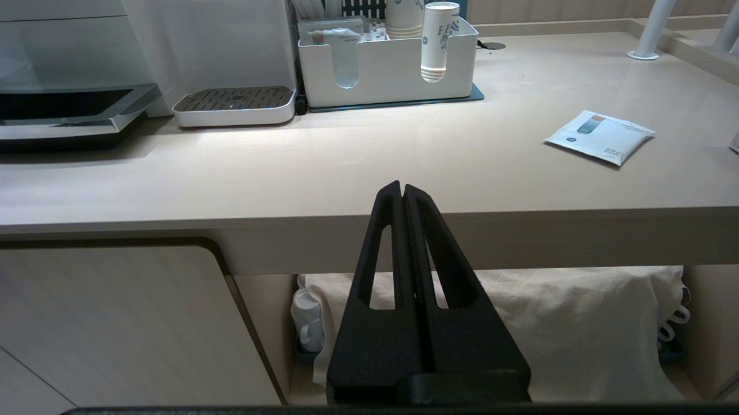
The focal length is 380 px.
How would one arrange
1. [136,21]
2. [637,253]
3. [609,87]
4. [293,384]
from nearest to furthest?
1. [637,253]
2. [136,21]
3. [609,87]
4. [293,384]

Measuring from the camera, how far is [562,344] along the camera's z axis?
0.713 m

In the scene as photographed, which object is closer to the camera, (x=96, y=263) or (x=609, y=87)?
(x=96, y=263)

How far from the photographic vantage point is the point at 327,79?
59.6cm

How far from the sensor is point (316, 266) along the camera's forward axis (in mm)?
470

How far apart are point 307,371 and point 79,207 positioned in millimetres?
521

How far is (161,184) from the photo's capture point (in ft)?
1.560

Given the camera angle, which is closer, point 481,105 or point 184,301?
point 184,301

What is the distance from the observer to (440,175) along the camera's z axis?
1.521 ft

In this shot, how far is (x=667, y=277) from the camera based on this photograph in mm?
683

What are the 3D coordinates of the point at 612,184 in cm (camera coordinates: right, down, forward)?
(28.4, -3.3, 43.3)

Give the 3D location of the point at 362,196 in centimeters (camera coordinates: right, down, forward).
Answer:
(-0.7, -1.9, 43.6)

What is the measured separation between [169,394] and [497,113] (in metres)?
0.769

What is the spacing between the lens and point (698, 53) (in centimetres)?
71.3

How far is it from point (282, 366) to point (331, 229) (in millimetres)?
413

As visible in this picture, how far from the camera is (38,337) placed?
57.8 centimetres

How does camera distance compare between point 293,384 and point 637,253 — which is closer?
point 637,253

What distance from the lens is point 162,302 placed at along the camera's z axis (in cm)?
50.9

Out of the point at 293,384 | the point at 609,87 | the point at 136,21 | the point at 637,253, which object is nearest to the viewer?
the point at 637,253

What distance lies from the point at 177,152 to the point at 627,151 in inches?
23.92

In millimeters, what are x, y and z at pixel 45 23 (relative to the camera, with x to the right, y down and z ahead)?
(-457, -268, 531)

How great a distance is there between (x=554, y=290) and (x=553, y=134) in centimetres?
32.2

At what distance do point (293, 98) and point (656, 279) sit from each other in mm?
718
